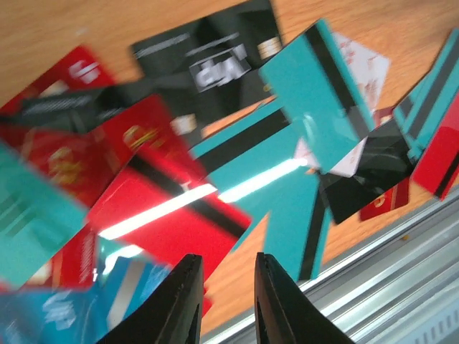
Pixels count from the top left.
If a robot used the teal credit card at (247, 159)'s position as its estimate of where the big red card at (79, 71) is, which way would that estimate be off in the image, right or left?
right

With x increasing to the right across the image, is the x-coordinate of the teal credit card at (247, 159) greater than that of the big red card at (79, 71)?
yes

